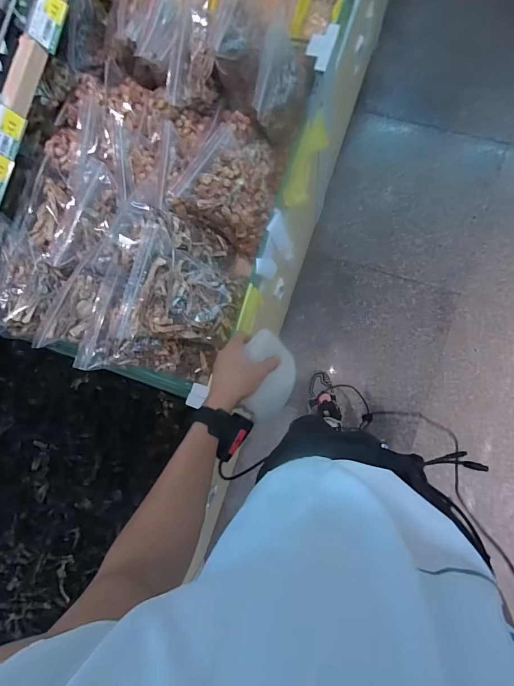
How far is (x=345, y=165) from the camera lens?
148.6cm

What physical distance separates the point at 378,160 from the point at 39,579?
1.641 meters

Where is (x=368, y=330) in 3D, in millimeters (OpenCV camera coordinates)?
(431, -47, 1489)

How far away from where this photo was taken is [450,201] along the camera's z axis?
4.827ft

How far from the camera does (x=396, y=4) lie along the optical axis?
60.20 inches

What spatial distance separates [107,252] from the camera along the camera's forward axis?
675 mm

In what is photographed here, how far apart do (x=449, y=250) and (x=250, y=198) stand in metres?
1.040

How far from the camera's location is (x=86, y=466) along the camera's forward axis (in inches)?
28.72

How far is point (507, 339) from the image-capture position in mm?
1429

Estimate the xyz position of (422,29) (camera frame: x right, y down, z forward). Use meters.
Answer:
(0.613, -1.164, 1.448)

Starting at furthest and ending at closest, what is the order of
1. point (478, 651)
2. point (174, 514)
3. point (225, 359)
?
point (225, 359), point (174, 514), point (478, 651)

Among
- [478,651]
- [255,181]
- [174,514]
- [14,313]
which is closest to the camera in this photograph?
[478,651]

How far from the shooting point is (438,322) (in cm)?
145.9

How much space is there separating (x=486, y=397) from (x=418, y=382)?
0.827 feet

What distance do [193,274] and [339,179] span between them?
106.5 cm

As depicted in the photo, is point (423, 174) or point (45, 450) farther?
point (423, 174)

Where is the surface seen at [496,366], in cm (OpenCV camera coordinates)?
(89.5, 8.9, 143.4)

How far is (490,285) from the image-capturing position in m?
1.453

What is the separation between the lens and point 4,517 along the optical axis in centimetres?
73.7

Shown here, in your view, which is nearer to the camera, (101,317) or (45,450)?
(101,317)

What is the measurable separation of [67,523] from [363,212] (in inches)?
54.71

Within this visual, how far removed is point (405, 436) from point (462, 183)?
973 mm

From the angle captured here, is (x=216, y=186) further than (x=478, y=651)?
Yes
